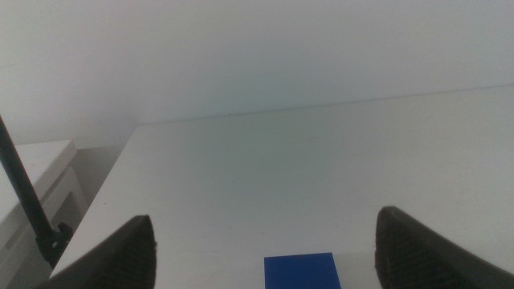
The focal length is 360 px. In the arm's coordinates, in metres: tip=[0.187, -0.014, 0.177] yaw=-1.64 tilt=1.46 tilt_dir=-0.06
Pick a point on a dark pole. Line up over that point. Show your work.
Dark pole: pixel (29, 200)
Spot straight below the gripper: below the image
Offset right in the image ≈ -0.300 m
Offset up in the image ≈ 0.282 m
Image right, in the arm's axes = (cos(yaw), sin(yaw)) = (cos(-1.64), sin(-1.64)) = (-0.069, -0.998)
Image up, in the arm's axes = (-sin(yaw), cos(yaw)) = (0.998, -0.069)
Move = offset right · image right + offset up · image up = -0.300 · (-0.069, -0.998) + 0.282 · (0.998, -0.069) = (0.302, 0.280) m
Target = tip + move = (0.187, -0.014) + (0.302, 0.280) = (0.489, 0.266) m
Length of the move = √(0.302² + 0.280²) = 0.412 m
Lined up before moving (within 0.02 m)? 0.412 ≥ 0.02, so no
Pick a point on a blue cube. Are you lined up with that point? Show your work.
Blue cube: pixel (303, 271)
Spot straight below the gripper: below the image
Offset right in the image ≈ 0.020 m
Offset up in the image ≈ 0.094 m
Image right, in the arm's axes = (cos(yaw), sin(yaw)) = (cos(-1.64), sin(-1.64)) = (-0.069, -0.998)
Image up, in the arm's axes = (-sin(yaw), cos(yaw)) = (0.998, -0.069)
Move = offset right · image right + offset up · image up = 0.020 · (-0.069, -0.998) + 0.094 · (0.998, -0.069) = (0.092, -0.026) m
Target = tip + move = (0.187, -0.014) + (0.092, -0.026) = (0.279, -0.040) m
Length of the move = √(0.092² + (-0.026)²) = 0.096 m
Lined up (within 0.02 m)? 0.096 ≥ 0.02, so no
